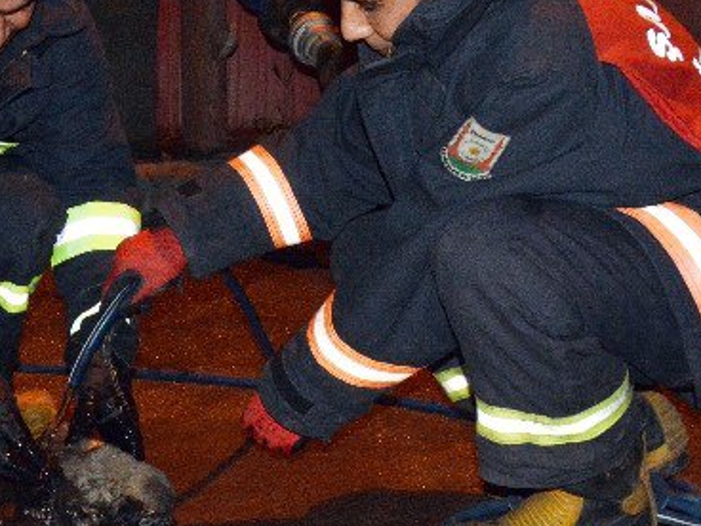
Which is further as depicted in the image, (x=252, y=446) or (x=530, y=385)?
(x=252, y=446)

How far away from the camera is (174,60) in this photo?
6482 mm

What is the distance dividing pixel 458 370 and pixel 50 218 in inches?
36.0

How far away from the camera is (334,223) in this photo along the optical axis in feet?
10.3

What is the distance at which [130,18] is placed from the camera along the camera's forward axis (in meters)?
5.93

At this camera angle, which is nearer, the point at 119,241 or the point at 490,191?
the point at 490,191

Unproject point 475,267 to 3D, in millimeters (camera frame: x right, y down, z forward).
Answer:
(202, 7, 2539)

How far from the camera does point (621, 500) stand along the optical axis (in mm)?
2775

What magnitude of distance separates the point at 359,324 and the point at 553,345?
0.37 metres

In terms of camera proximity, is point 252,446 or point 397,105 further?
point 252,446

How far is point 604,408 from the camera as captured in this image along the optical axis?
2.64 metres

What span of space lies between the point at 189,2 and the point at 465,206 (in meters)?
3.53

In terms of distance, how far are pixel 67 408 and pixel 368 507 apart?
24.7 inches

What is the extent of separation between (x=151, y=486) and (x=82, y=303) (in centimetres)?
49

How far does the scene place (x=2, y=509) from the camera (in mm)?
2975

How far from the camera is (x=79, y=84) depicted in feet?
10.7

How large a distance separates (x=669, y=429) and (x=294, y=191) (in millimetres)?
887

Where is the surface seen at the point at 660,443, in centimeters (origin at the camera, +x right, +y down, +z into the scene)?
(61, 35, 309)

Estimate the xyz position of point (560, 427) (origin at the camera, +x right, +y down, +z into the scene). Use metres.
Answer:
(0.35, 0.27, 2.59)

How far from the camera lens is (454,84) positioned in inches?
106

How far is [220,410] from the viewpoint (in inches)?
143
